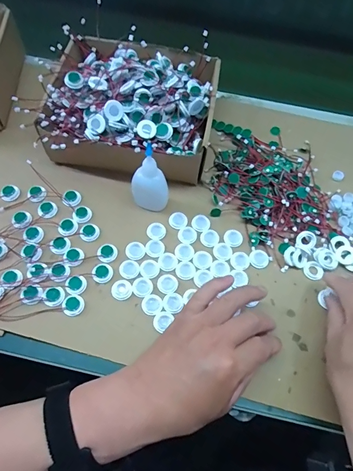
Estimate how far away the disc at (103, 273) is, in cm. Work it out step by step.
Opposite edges: (91, 273), (113, 273)
Real size ≈ 2.5 cm
Size in pixels = 113 − 91 = 22 px
Focal length ≈ 350 px
Depth = focal length × real size / size in pixels = 350 × 2.5 / 22 = 39.8 cm
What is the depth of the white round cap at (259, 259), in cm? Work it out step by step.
Opposite edges: (249, 259), (269, 259)
Real size ≈ 2.4 cm
Size in pixels = 269 − 249 = 20 px
Depth = focal length × real size / size in pixels = 350 × 2.4 / 20 = 42.0 cm
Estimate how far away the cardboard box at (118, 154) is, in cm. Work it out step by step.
Opposite edges: (60, 69), (216, 94)
Real size ≈ 21.1 cm
Size in pixels = √((216 − 60)² + (94 − 69)²) = 158 px
Depth = focal length × real size / size in pixels = 350 × 21.1 / 158 = 46.7 cm
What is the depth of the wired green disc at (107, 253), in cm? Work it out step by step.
Opposite edges: (97, 253), (117, 253)
Real size ≈ 2.5 cm
Size in pixels = 117 − 97 = 20 px
Depth = focal length × real size / size in pixels = 350 × 2.5 / 20 = 43.8 cm
